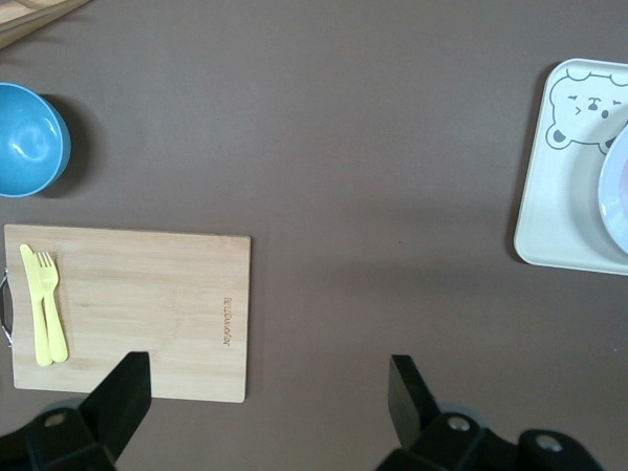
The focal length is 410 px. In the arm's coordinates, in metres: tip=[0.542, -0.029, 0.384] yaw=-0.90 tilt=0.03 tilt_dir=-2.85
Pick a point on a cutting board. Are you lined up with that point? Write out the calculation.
Cutting board: at (165, 295)
Going straight down, the gripper lands at: (291, 236)
Offset right in the image ≈ -0.173 m
Offset up in the image ≈ -0.076 m
Image right, in the arm's axes = (cos(yaw), sin(yaw)) = (cos(-0.90), sin(-0.90)) = (0.622, -0.783)
Image up, in the arm's axes = (-sin(yaw), cos(yaw)) = (0.783, 0.622)
Move = offset right × image right + offset up × image up = -0.173 × (0.622, -0.783) + (-0.076) × (0.783, 0.622) = (-0.167, 0.088) m
Goal = tip + move = (0.542, -0.029) + (-0.167, 0.088) = (0.375, 0.059) m
Length of the move = √((-0.167)² + 0.088²) = 0.189 m
Lined up (within 0.02 m)? 0.189 ≥ 0.02, so no
